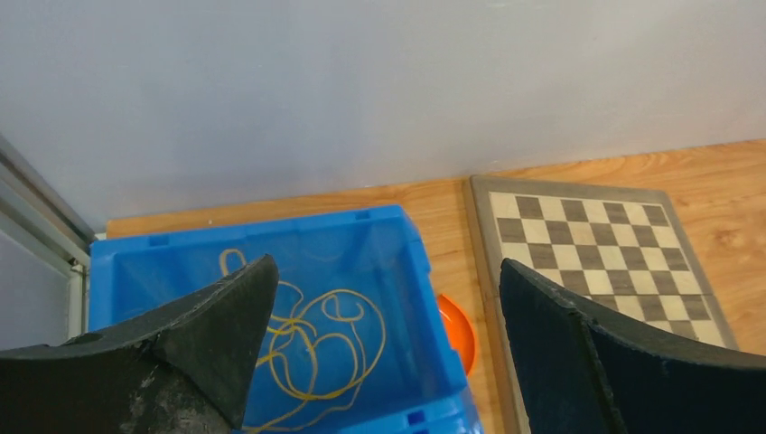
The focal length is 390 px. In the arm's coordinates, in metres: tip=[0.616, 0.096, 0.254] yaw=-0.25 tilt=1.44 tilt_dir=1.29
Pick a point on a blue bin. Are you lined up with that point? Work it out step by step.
Blue bin: at (350, 255)
Going straight down, the gripper lands at: (334, 371)
Gap right in the picture ~ 0.002 m
Gap up in the picture ~ 0.087 m
Picture right, in the arm's axes = (cos(yaw), sin(yaw)) = (cos(-0.25), sin(-0.25)) = (0.969, -0.247)
Picture up, in the arm's axes = (-sin(yaw), cos(yaw)) = (0.247, 0.969)
Move = gap right * picture right + gap up * picture up = 0.002 * (0.969, -0.247) + 0.087 * (0.247, 0.969) = (0.023, 0.084) m
Target = tip + move = (0.616, 0.096) + (0.023, 0.084) = (0.639, 0.180) m
Distance to move = sqrt(0.023**2 + 0.084**2) = 0.087 m
Lined up (within 0.02 m)? 0.087 >= 0.02, so no
